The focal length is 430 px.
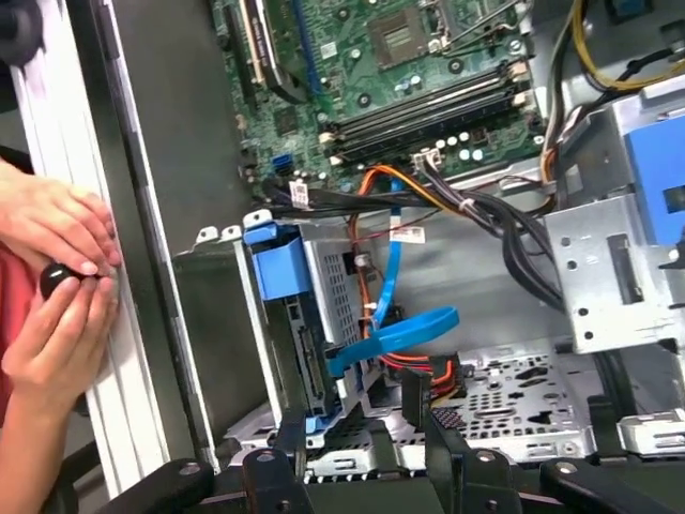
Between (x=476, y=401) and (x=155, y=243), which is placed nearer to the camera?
(x=155, y=243)

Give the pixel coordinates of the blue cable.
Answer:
(396, 333)

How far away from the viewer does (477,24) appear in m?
0.302

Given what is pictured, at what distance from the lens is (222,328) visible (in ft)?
0.995

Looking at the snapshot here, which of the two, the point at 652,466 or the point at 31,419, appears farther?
the point at 31,419

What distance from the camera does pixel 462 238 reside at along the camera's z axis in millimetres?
348

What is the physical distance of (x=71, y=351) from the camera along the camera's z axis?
1.384 ft

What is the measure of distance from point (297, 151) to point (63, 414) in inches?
16.29

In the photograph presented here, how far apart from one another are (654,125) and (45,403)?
22.77 inches

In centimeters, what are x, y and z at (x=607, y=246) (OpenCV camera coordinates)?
(10.9, -0.6, 17.2)

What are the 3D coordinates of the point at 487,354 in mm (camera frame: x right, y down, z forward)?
(120, 75, 344)

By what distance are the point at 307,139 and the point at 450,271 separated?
6.50 inches

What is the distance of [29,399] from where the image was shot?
1.511 feet

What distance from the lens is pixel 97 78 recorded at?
23.9 centimetres

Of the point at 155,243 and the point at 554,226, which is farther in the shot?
the point at 155,243

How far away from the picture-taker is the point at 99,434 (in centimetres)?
49.8

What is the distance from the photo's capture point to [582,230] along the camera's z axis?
17.4 cm

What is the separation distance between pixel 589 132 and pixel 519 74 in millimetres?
118

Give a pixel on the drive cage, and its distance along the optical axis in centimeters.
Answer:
[338,268], 27.1 centimeters
